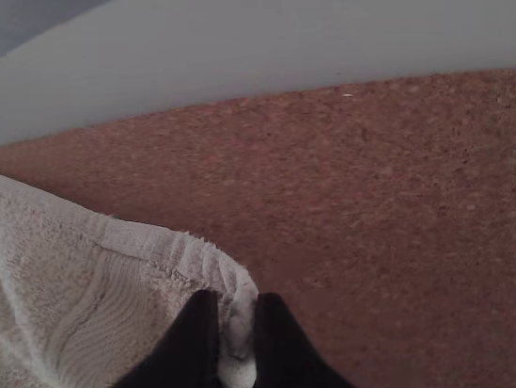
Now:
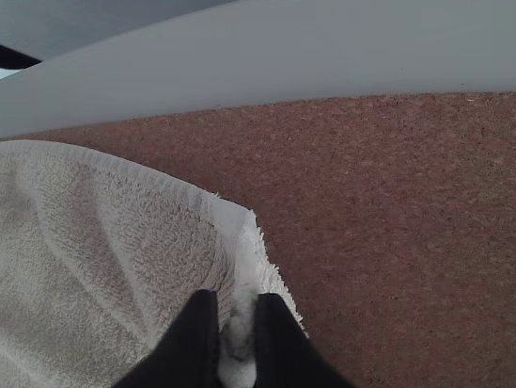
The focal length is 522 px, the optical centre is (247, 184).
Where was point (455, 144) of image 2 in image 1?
[330, 153]
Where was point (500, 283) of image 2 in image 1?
[396, 324]
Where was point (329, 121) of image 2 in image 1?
[186, 134]
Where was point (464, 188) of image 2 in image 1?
[344, 208]
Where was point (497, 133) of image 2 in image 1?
[384, 134]
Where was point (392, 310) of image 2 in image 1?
hidden
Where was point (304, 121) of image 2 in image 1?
[161, 137]
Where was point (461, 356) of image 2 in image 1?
out of view
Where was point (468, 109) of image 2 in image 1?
[345, 107]
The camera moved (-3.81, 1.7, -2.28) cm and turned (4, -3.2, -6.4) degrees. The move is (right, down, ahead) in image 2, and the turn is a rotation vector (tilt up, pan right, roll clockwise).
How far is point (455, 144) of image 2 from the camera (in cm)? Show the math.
Match in image 1: (330, 153)
Lens distortion: too large to triangulate
Depth by eye ≈ 15.7 cm
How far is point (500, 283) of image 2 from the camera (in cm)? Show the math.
Match in image 1: (396, 324)
Lens distortion: too large to triangulate
Depth by eye ≈ 13.9 cm
